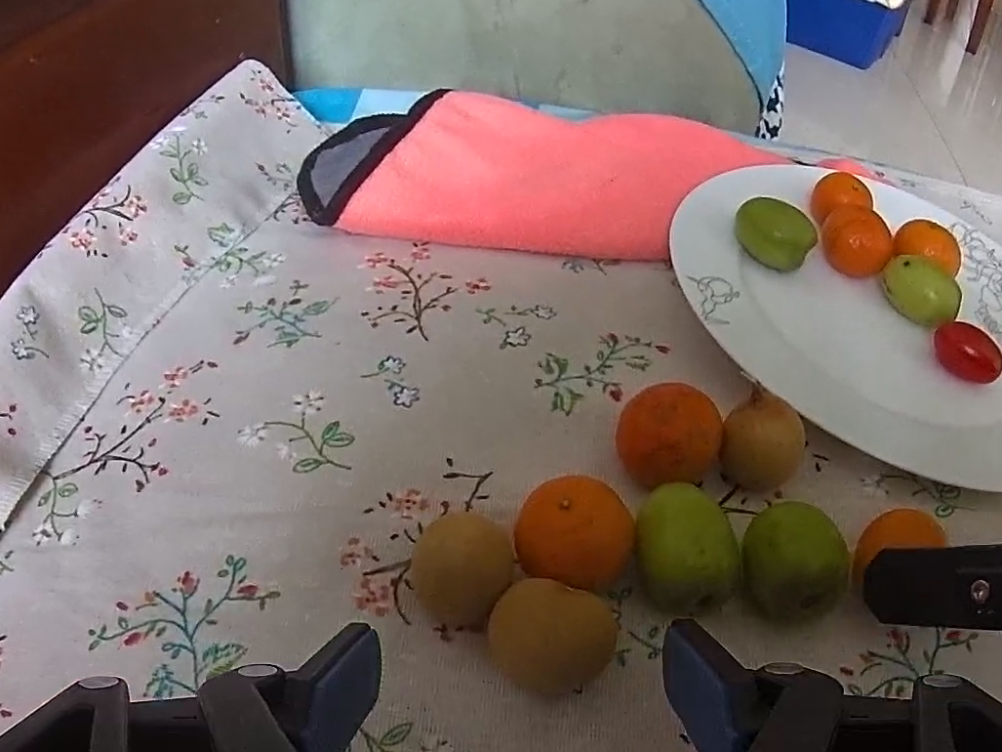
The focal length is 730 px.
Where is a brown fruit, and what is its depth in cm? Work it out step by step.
Position in the image: (549, 632)
Edge pixels: (489, 619), (611, 659)
Apparent size = sqrt((611 - 489)**2 + (659 - 619)**2) = 128 px
Actual size ~ 3.1 cm
Depth = focal length * actual size / apparent size = 730 * 3.1 / 128 = 17.7 cm
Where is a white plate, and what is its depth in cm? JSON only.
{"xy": [818, 413], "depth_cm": 22.4}
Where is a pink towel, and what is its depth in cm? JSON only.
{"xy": [529, 186], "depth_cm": 29.4}
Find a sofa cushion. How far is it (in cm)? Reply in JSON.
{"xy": [508, 13], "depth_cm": 38.9}
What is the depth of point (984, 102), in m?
1.502
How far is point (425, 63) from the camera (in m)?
0.423
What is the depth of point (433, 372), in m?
0.247
